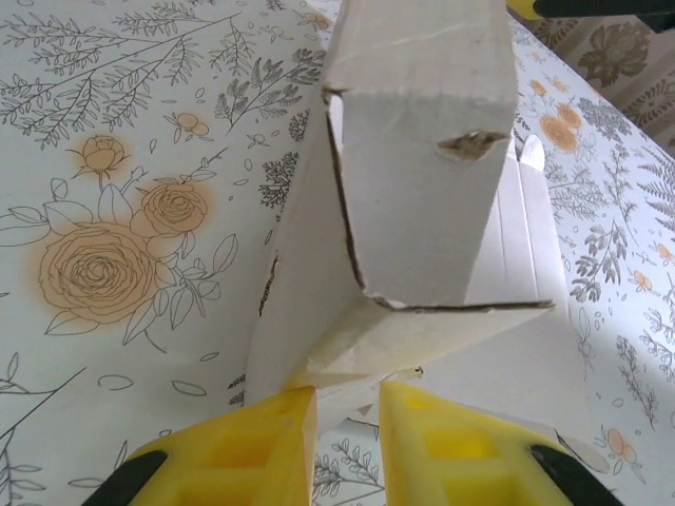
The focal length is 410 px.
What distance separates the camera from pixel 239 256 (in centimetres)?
18.4

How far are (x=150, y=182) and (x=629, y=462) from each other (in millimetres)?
281

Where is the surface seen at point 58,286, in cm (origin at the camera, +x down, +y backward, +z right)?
(1.2, -15.0, -10.4)

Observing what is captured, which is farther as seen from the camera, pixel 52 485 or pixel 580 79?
pixel 580 79

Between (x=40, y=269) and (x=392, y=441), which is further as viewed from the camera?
(x=40, y=269)

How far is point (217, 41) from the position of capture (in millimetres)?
243

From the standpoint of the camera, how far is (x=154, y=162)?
18.9 cm

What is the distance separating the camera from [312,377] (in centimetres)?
8.3

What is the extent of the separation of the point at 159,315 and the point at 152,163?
0.242 ft

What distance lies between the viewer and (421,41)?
62 millimetres

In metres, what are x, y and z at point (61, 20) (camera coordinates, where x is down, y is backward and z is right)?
(-0.118, -0.206, -0.141)

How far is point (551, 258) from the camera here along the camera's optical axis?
272mm

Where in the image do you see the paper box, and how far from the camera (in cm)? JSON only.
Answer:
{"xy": [422, 211], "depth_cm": 6.3}

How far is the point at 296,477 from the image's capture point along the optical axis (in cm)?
6.0

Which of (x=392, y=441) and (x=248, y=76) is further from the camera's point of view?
(x=248, y=76)

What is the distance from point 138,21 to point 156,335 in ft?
0.59

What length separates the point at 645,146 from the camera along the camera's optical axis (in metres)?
0.42
